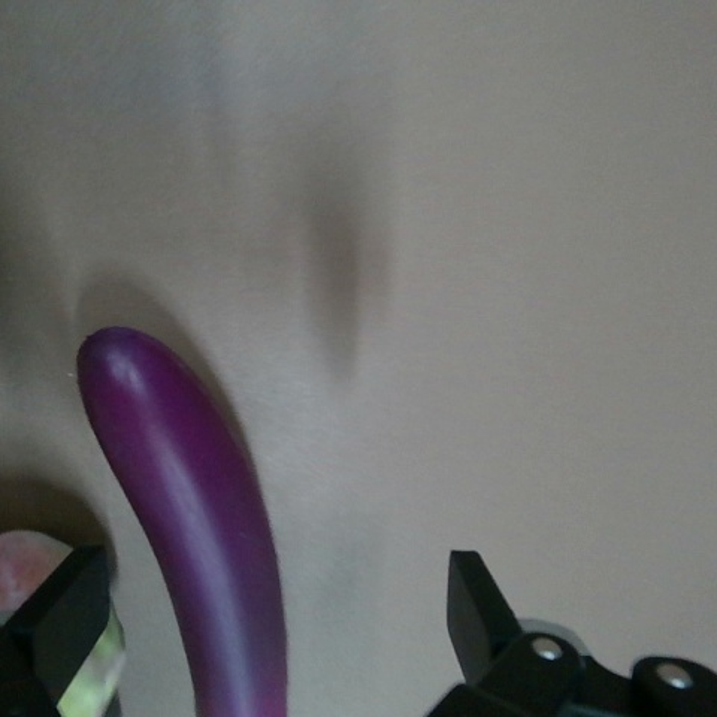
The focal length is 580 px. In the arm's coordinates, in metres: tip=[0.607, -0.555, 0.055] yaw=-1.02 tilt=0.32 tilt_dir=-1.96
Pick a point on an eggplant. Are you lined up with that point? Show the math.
Eggplant: at (191, 508)
Going straight down, the gripper lands at: (261, 498)
Offset right in the picture: about -0.023 m
Offset up in the picture: about 0.010 m
Picture right, in the arm's axes = (cos(yaw), sin(yaw)) = (cos(-1.02), sin(-1.02)) = (0.523, -0.852)
Picture up, in the arm's axes = (-sin(yaw), cos(yaw)) = (0.852, 0.523)
Move = offset right * picture right + offset up * picture up = -0.023 * (0.523, -0.852) + 0.010 * (0.852, 0.523) = (-0.004, 0.025) m
New position = tip + move = (0.607, -0.555) + (-0.004, 0.025) = (0.603, -0.530) m
Length of the move = sqrt((-0.004)^2 + 0.025^2) = 0.025 m
Lined up (within 0.02 m)? 0.025 >= 0.02, so no
